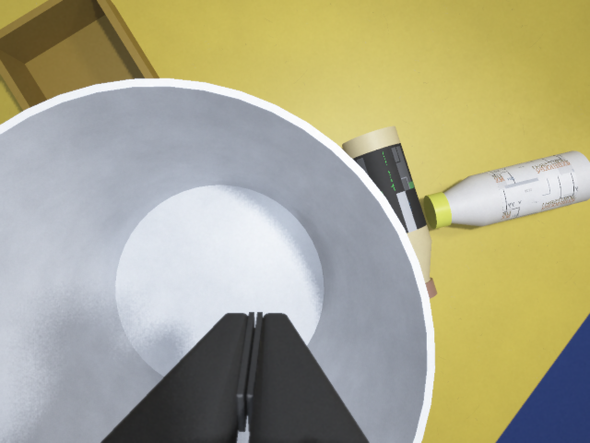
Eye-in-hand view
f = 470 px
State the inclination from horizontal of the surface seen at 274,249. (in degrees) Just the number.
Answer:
0
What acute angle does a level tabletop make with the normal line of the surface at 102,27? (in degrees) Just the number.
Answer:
90
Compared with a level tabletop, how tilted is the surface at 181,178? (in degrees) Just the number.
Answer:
81
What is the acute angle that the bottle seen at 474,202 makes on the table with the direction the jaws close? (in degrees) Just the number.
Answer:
14
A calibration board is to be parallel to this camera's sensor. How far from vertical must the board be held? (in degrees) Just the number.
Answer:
89
